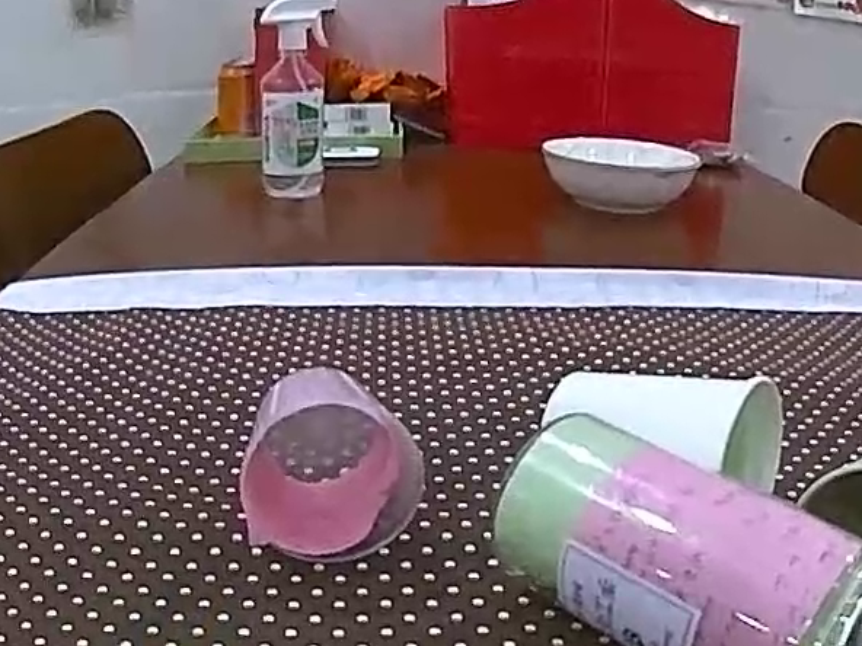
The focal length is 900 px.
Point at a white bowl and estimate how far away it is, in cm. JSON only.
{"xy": [619, 172], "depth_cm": 86.9}
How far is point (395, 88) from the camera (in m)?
1.254
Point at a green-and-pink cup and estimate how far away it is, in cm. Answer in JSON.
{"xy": [685, 569], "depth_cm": 26.8}
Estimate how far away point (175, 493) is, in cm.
38.8
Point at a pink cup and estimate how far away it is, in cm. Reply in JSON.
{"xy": [328, 460], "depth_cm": 35.7}
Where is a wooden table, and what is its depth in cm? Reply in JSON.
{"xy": [466, 227], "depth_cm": 82.3}
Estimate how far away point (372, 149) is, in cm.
110.6
